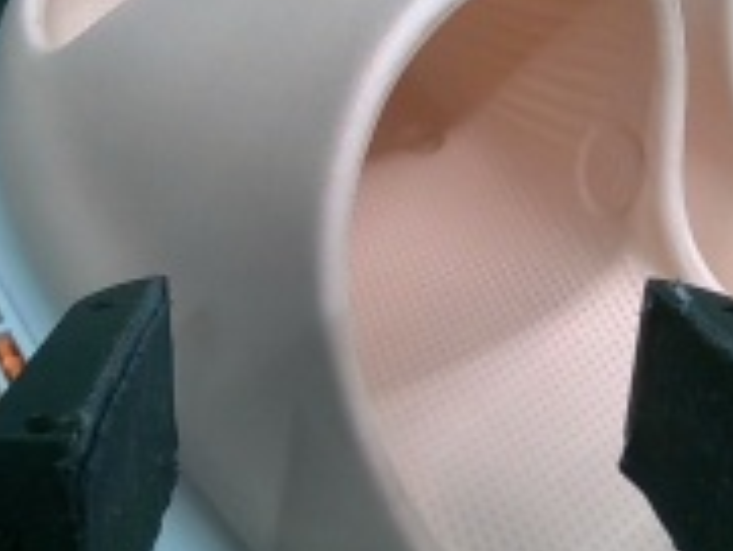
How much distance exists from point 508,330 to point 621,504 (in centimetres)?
3.7

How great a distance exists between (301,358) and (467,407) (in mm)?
34

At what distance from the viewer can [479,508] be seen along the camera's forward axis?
120mm

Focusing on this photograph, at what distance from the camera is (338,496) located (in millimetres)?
115

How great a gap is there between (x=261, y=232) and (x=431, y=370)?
4.1cm

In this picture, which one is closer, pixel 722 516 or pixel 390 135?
pixel 722 516

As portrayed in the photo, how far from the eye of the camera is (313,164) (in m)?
0.109

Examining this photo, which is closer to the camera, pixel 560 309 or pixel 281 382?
pixel 281 382

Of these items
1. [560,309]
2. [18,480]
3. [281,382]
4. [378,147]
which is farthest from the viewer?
[378,147]

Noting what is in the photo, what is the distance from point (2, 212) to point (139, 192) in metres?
0.057

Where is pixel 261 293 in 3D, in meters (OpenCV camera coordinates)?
(-0.014, 0.002, 0.117)

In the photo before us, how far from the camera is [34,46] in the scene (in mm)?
166

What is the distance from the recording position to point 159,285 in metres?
0.094

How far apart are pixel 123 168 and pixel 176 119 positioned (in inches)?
0.60

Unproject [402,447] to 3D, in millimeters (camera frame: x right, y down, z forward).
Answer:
(5, 25, 127)

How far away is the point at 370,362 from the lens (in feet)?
0.464

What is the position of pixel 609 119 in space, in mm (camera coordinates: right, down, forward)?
(43, -28, 160)

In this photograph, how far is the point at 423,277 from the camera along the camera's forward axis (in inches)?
6.39

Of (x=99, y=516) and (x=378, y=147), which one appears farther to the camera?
(x=378, y=147)

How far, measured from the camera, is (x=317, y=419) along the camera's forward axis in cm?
11.4

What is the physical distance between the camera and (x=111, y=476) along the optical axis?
0.073 metres

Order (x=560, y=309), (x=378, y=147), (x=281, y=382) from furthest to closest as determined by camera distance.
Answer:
1. (x=378, y=147)
2. (x=560, y=309)
3. (x=281, y=382)
